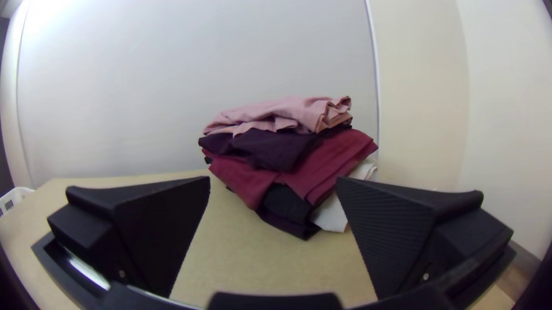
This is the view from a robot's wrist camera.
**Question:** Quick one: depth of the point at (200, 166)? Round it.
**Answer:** 0.61 meters.

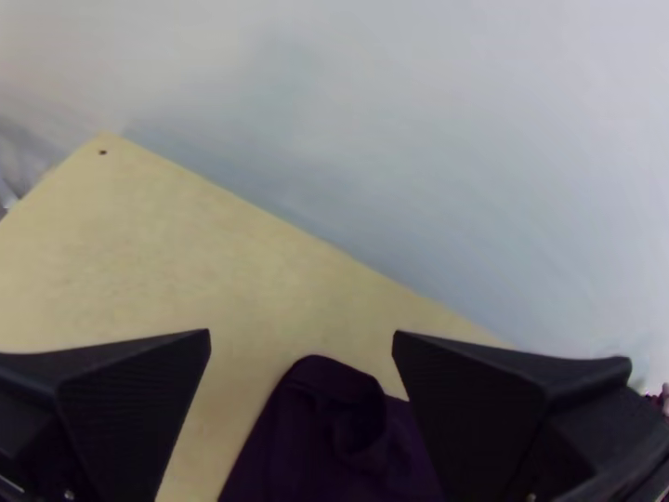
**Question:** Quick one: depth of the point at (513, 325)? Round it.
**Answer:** 0.39 meters.

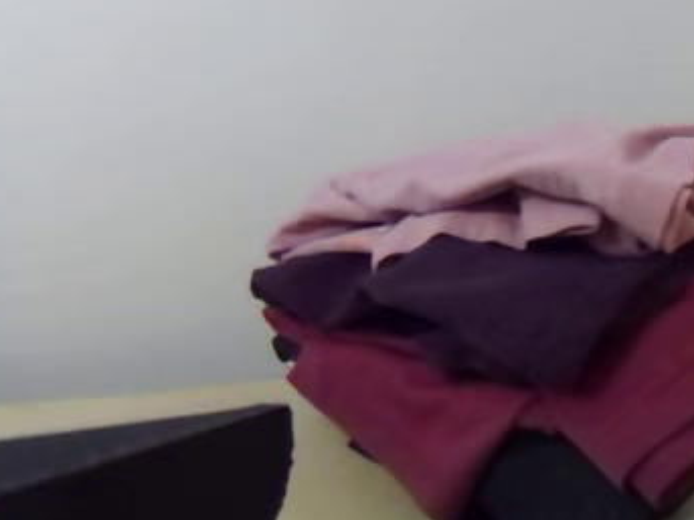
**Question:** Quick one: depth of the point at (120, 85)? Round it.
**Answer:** 0.61 meters.

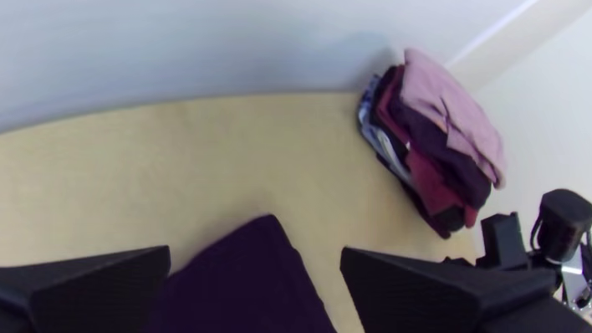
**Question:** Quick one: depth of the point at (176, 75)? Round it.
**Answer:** 0.38 meters.

